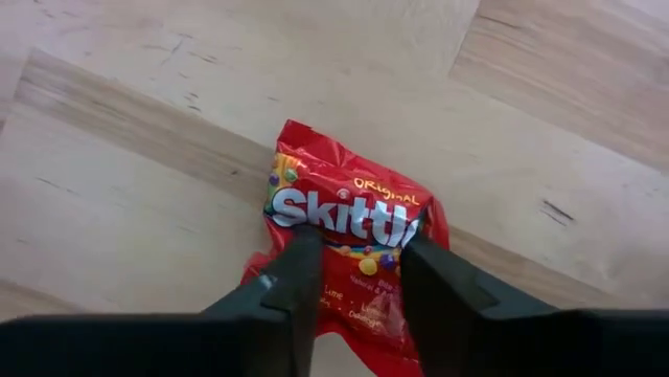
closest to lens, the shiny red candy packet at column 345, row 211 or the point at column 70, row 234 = the shiny red candy packet at column 345, row 211
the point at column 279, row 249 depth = 9.5 centimetres
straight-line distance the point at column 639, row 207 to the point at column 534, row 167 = 3.8 centimetres
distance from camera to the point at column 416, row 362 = 9.7 centimetres
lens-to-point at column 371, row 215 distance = 8.9 centimetres
